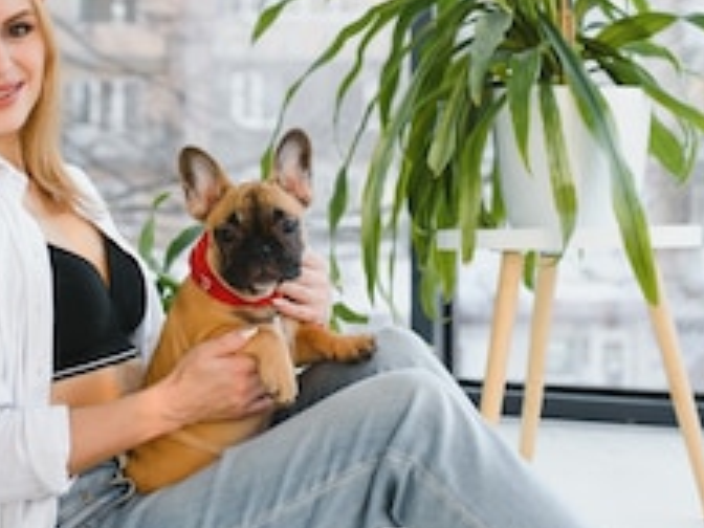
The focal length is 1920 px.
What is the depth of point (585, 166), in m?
3.354
